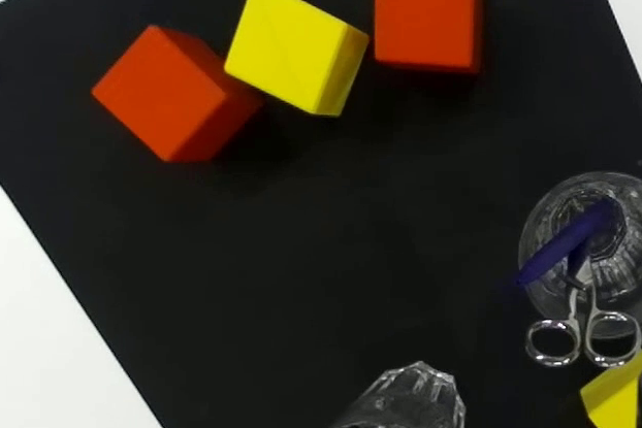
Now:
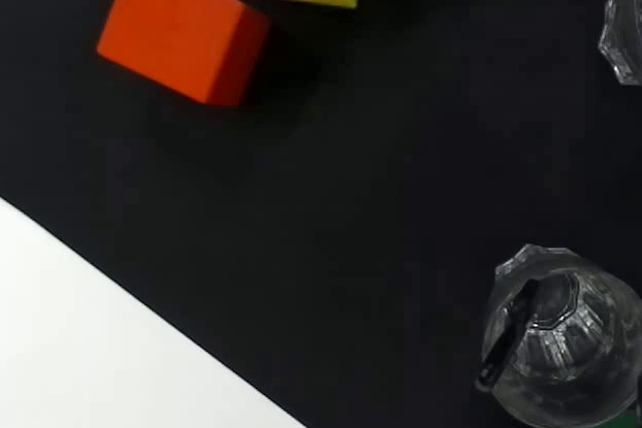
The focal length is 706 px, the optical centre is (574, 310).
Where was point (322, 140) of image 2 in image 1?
[272, 213]
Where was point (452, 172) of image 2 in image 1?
[375, 277]
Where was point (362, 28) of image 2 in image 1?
[339, 134]
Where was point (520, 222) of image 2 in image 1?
[421, 339]
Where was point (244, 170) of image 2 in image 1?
[196, 214]
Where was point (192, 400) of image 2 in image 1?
[81, 387]
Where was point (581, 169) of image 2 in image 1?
[490, 314]
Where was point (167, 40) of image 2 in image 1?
[151, 104]
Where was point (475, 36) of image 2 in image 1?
[434, 173]
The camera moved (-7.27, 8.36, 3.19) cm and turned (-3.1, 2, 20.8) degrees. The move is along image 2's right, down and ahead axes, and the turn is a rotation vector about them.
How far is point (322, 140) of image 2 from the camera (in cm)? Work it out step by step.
In image 1: (272, 213)
Lens distortion: small
With the camera's turn undone = (272, 213) rotated by (3.1, -2, -20.8) degrees = (219, 294)
Shift in y = 294 − 140 = 154 px
Pixels from centre = 294 − 310 = -16 px
Depth = (focal length × move down − pixels from centre × move ahead) / shift = (706 × 8.36 − (-16) × 3.19) / 154 = (5902.16 − (-51.04)) / 154 = 5953.2 / 154 = 38.7 cm
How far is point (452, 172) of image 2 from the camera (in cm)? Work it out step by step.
In image 1: (375, 277)
Lens distortion: small
With the camera's turn undone = (375, 277) rotated by (3.1, -2, -20.8) degrees = (343, 317)
Shift in y = 317 − 172 = 145 px
Pixels from centre = 317 − 310 = 7 px
Depth = (focal length × move down − pixels from centre × move ahead) / shift = (706 × 8.36 − 7 × 3.19) / 145 = (5902.16 − 22.33) / 145 = 5879.83 / 145 = 40.6 cm
